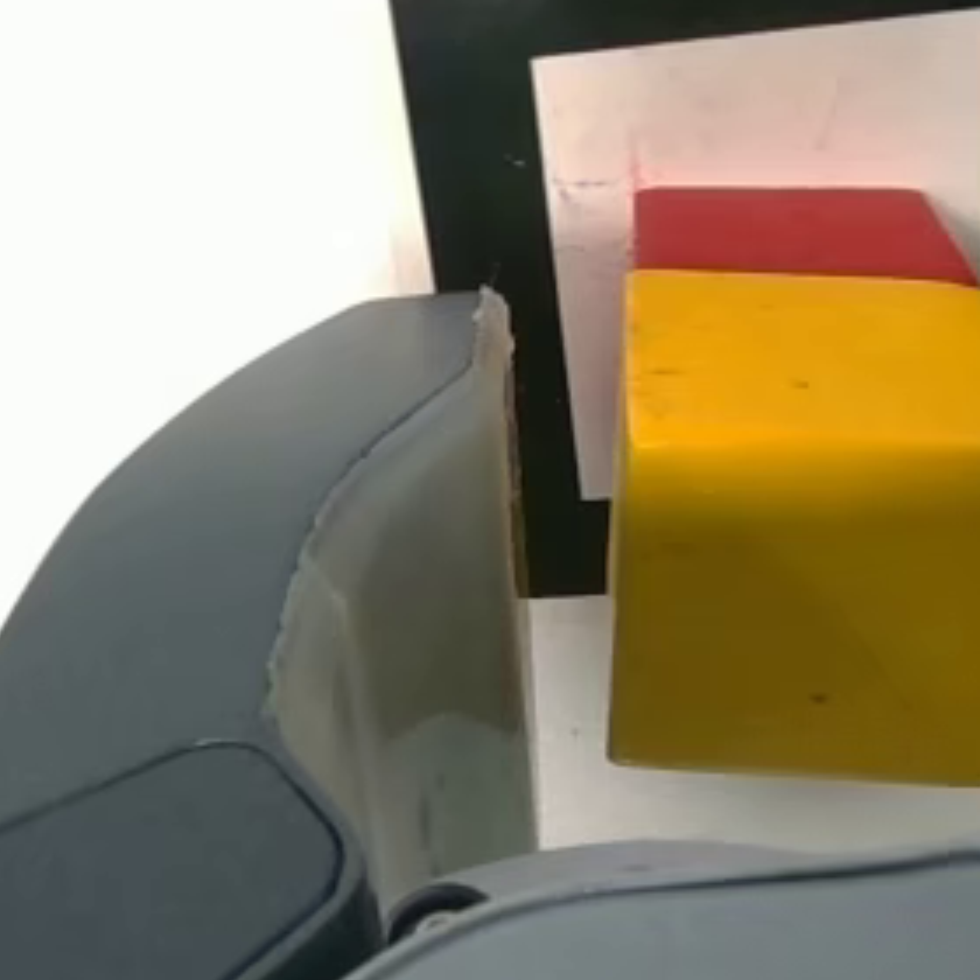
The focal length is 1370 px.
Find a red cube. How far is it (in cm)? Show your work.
Pixel: (796, 232)
Opposite edges: (636, 222), (958, 238)
Span in the image = √((958 − 636)² + (238 − 222)²) = 322 px
Real span ≈ 4.0 cm
Depth = focal length × real span / span in the image = 1370 × 4.0 / 322 = 17.0 cm
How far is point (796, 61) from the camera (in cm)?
18.3
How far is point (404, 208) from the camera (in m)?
0.197
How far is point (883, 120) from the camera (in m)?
0.186
